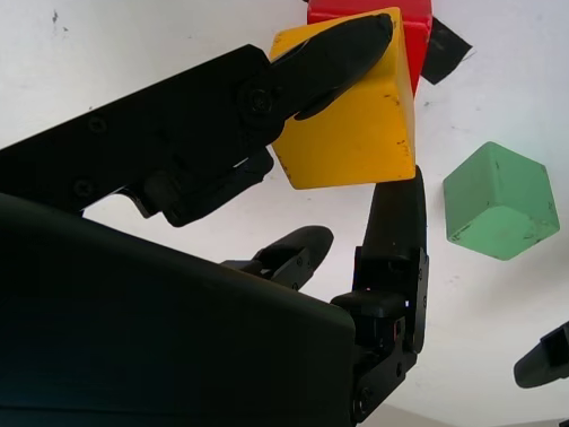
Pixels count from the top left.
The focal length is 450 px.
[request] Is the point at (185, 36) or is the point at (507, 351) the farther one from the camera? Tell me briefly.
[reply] The point at (507, 351) is further.
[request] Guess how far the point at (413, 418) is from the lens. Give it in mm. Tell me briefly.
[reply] Approximately 851mm.
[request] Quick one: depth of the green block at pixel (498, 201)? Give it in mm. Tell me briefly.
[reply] Roughly 234mm.
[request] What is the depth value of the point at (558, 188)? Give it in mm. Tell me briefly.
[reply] It's roughly 281mm from the lens.
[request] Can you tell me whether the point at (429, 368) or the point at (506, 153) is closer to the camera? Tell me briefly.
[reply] It's the point at (506, 153).
